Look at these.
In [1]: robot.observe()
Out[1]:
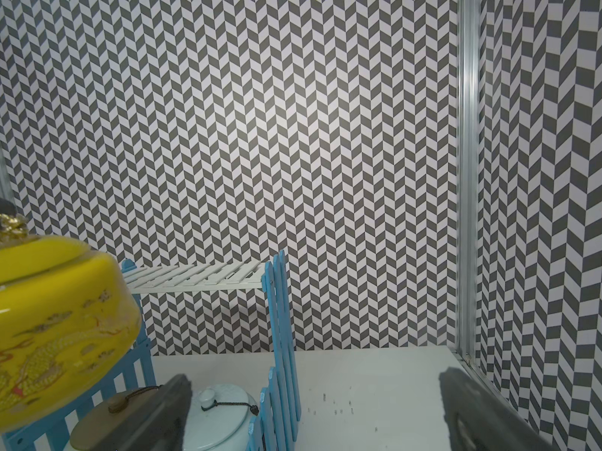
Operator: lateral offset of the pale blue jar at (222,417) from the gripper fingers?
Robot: left by 99 mm
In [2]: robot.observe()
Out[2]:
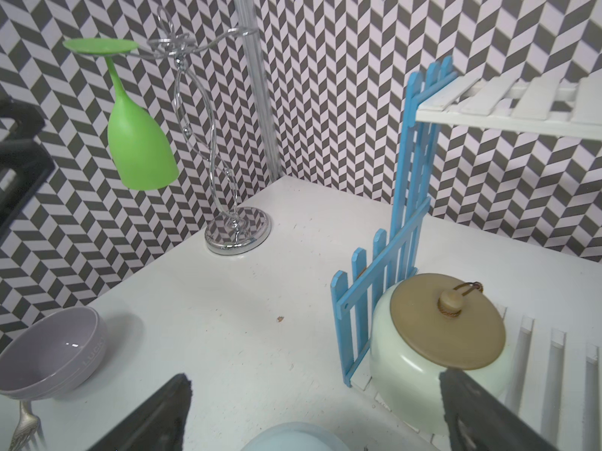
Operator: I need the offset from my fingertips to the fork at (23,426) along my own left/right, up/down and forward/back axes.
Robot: left by 350 mm; down by 249 mm; forward by 117 mm
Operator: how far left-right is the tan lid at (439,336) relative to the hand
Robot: right by 121 mm
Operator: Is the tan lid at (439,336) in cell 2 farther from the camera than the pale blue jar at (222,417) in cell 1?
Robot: no
